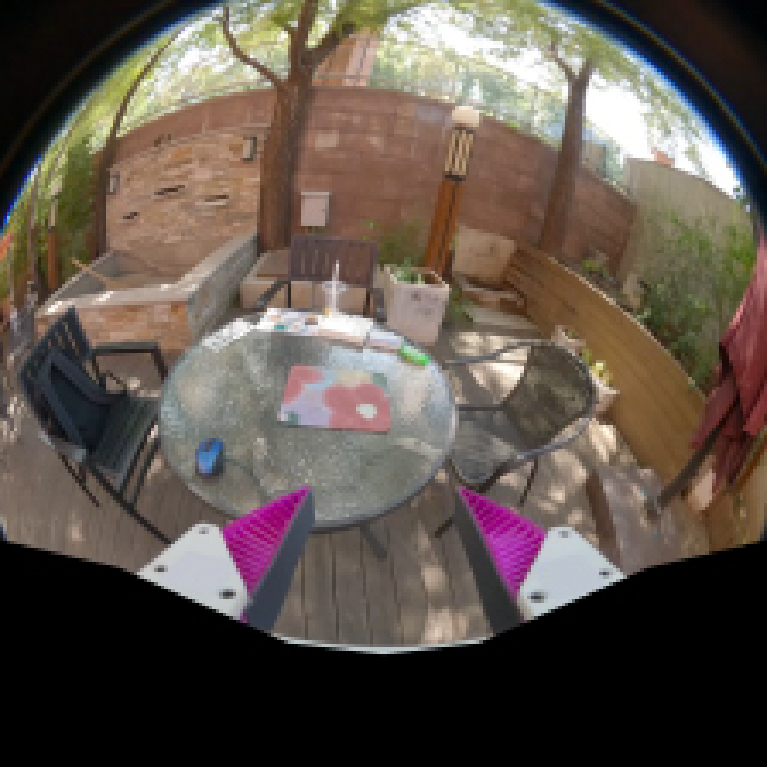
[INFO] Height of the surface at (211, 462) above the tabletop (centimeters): 4
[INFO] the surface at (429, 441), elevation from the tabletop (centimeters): 0
